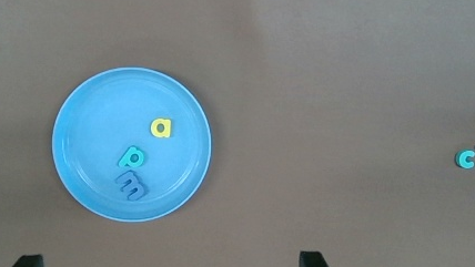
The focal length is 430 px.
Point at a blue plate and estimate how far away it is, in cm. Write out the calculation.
Pixel: (132, 143)
Endpoints: (52, 144), (210, 144)
Size in the image = 210 - 52 = 158 px
Actual size ≈ 19.7 cm
Depth = focal length × actual size / size in the image = 430 × 19.7 / 158 = 53.6 cm
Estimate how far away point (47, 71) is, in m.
0.547
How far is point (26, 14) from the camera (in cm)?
53.8
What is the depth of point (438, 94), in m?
0.574
